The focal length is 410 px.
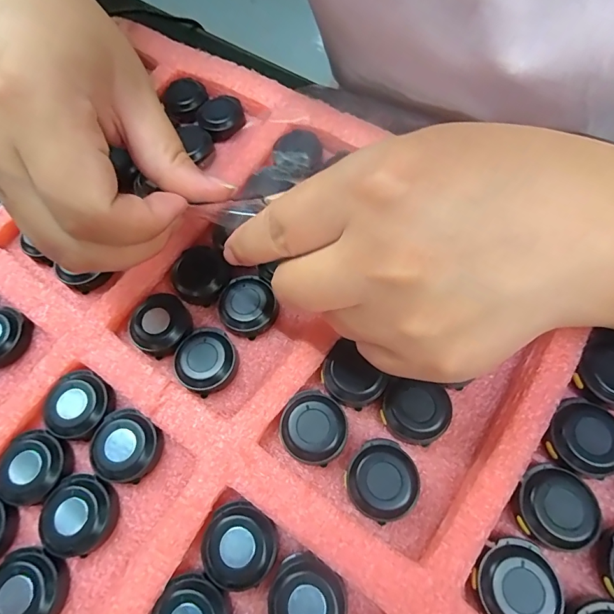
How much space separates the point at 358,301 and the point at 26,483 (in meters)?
0.16

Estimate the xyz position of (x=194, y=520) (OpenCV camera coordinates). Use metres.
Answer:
(-0.045, 0.086, 0.166)

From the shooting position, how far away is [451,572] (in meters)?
0.15

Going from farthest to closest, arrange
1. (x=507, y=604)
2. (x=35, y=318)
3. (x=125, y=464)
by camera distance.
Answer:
(x=35, y=318) → (x=125, y=464) → (x=507, y=604)

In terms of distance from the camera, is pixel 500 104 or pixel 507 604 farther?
pixel 500 104

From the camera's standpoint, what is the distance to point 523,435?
169 millimetres

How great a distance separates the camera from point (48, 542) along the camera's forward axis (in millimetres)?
168

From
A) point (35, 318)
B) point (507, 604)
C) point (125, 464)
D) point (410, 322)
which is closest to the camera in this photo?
point (410, 322)

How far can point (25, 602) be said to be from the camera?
15.6 cm

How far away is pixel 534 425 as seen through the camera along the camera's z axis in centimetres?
17.1

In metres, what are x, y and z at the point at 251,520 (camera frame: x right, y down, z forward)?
(-0.022, 0.085, 0.163)

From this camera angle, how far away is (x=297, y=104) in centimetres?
25.4

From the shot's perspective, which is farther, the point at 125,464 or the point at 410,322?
the point at 125,464

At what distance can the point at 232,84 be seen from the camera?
0.877 ft

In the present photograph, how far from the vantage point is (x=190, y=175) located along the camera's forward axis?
0.549 ft

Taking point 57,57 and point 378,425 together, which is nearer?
point 57,57

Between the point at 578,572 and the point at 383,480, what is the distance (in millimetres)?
80

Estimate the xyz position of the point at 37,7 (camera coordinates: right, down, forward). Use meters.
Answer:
(-0.087, -0.097, 0.133)

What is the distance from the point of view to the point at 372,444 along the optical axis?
0.576 ft

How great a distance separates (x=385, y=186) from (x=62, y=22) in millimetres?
120

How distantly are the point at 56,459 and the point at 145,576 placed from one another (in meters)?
0.06

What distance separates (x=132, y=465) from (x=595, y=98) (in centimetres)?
25.3
